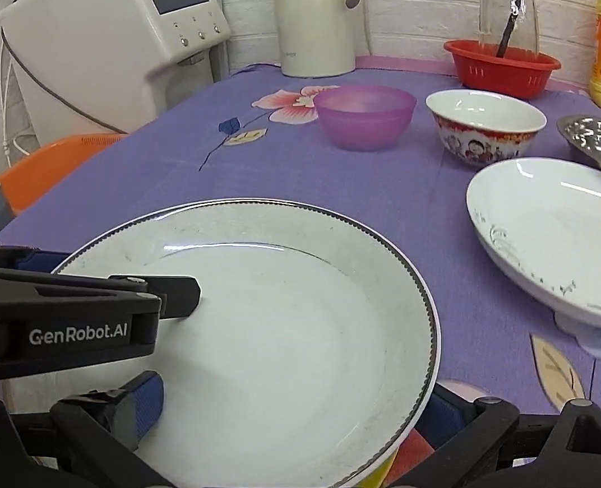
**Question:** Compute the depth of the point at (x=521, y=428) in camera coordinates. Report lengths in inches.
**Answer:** 3.0 inches.

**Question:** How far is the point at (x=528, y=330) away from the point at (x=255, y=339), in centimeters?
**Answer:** 14.7 centimeters.

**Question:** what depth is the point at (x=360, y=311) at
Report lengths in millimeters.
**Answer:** 156 millimeters.

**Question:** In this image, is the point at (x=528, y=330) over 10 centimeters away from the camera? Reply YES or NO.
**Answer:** YES.

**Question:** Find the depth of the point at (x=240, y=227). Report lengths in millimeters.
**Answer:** 192 millimeters.

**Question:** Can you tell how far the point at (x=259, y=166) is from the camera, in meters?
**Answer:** 0.374 meters.

